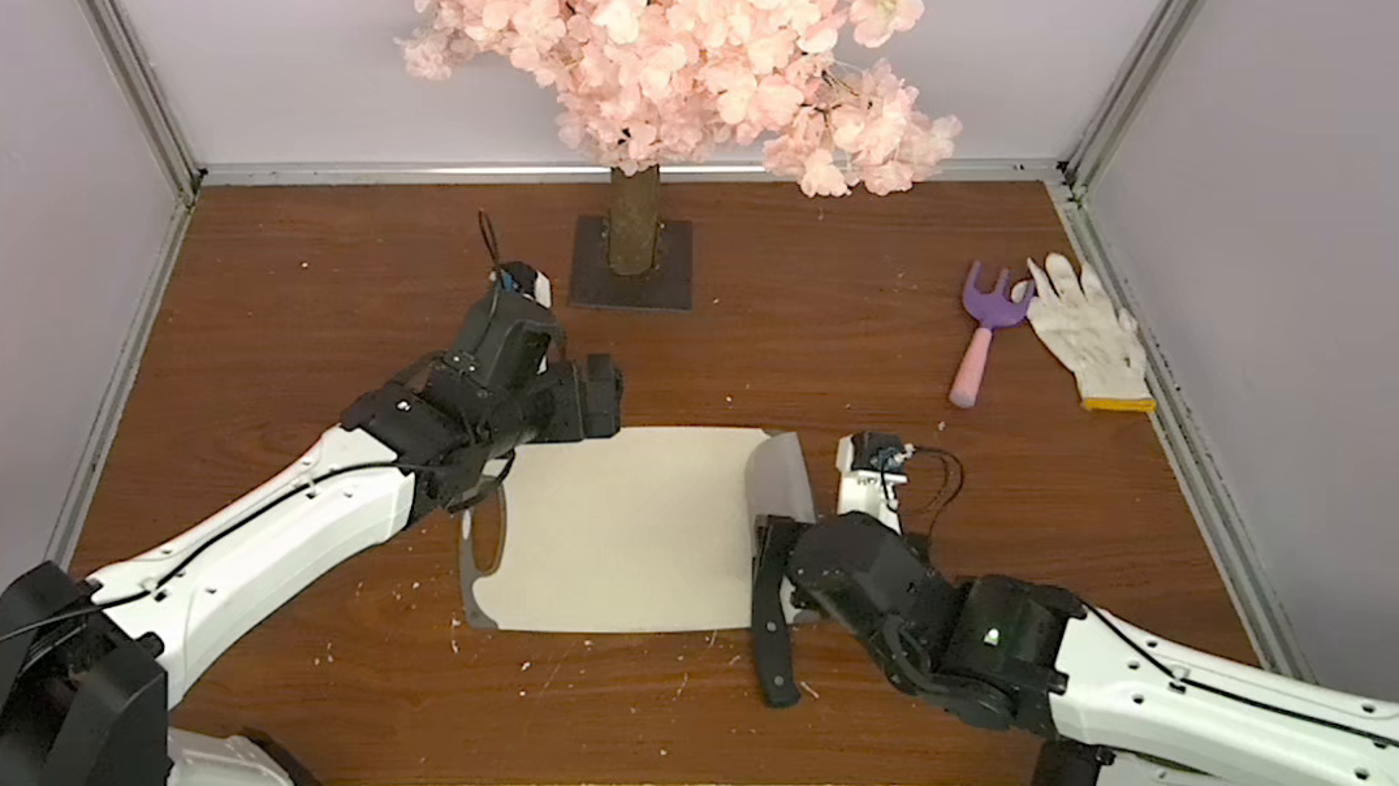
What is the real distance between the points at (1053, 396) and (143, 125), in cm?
110.9
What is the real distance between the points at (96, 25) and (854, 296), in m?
0.92
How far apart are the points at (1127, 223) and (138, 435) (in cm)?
123.3
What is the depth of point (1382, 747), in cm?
45.0
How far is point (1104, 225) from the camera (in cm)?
123.7
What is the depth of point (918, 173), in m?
0.77
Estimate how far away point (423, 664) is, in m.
0.85
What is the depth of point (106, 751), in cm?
40.9
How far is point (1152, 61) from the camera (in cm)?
109.2
